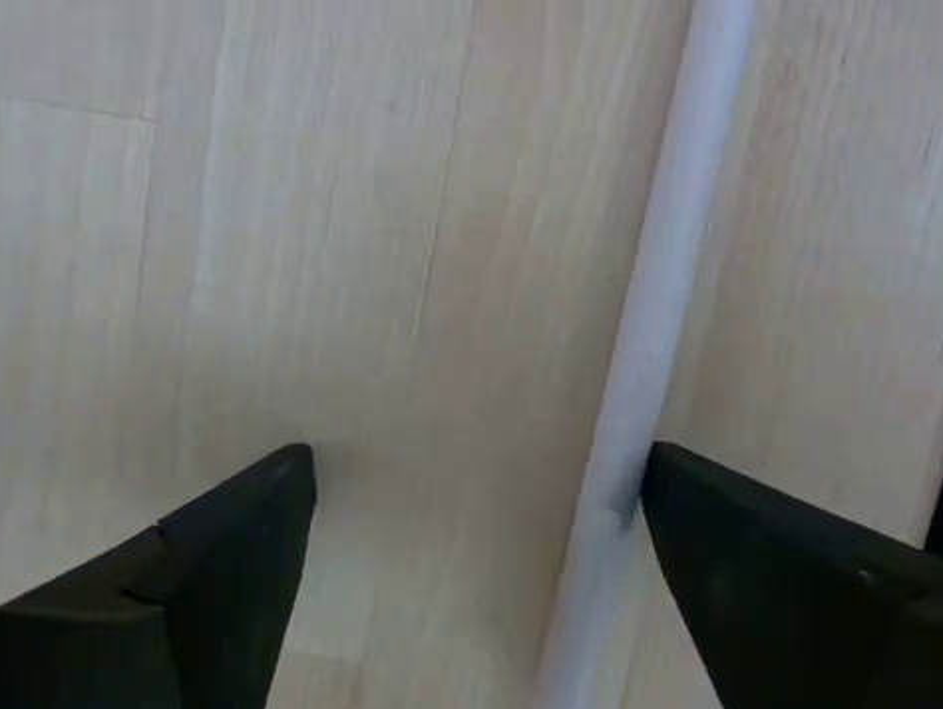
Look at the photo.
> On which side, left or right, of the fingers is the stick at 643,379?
Right
